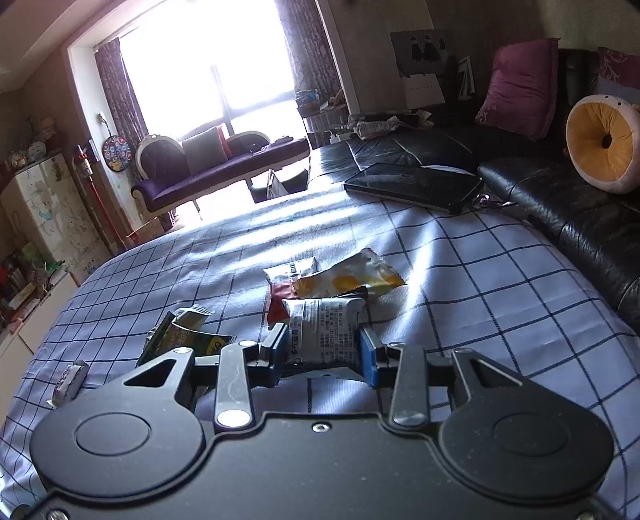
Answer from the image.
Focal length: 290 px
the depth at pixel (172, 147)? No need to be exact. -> 246 centimeters
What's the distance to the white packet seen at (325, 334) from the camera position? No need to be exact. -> 13 centimeters
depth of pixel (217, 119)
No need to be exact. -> 262 centimeters
